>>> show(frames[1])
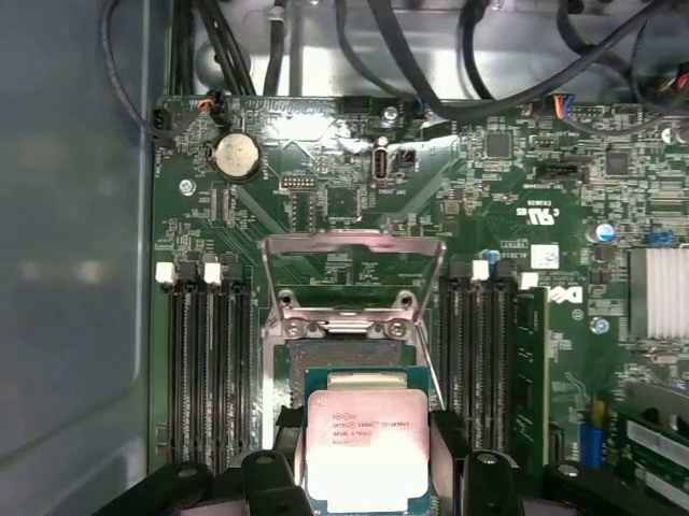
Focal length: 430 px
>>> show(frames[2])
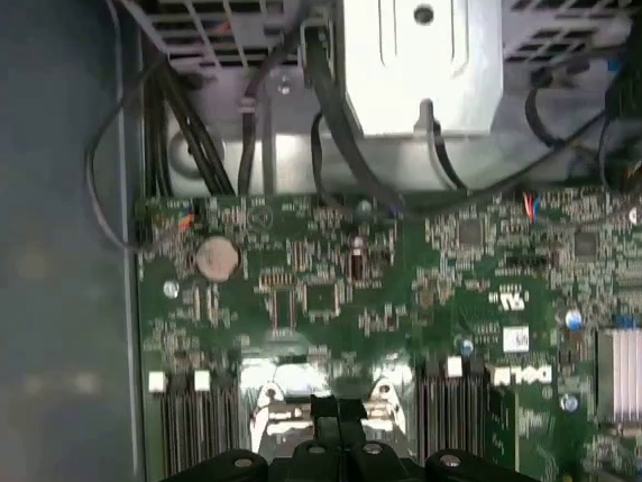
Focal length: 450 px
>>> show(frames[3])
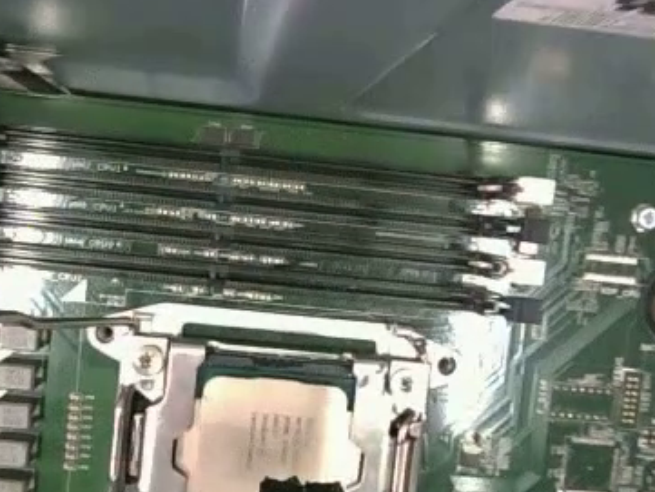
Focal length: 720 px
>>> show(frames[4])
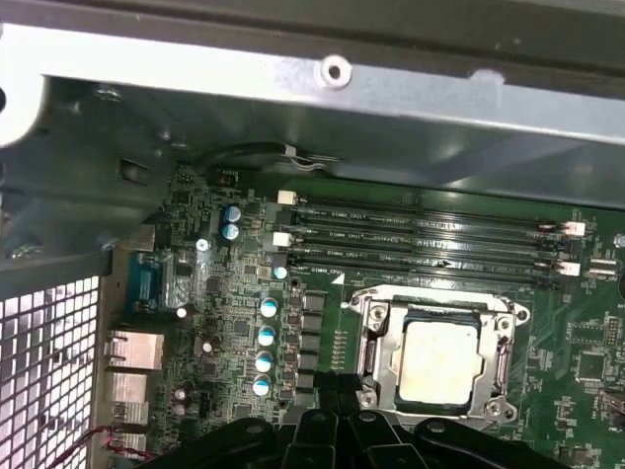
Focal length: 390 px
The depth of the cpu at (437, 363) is 20.6 cm.
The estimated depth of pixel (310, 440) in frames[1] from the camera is 14.2 cm.
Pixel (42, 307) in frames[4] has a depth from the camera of 13.1 cm.
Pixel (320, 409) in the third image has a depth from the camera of 19.3 cm.
